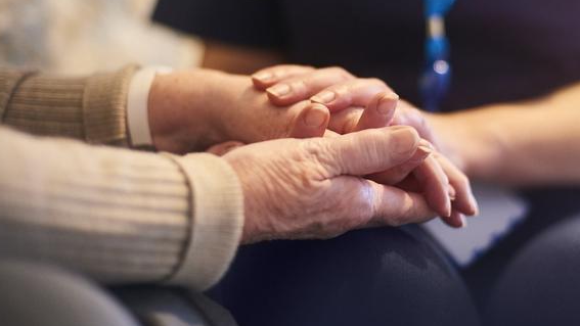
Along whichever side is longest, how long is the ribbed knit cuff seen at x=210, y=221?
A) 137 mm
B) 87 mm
B) 87 mm
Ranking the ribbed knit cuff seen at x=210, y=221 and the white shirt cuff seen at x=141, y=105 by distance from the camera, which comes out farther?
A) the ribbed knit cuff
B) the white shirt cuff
B) the white shirt cuff
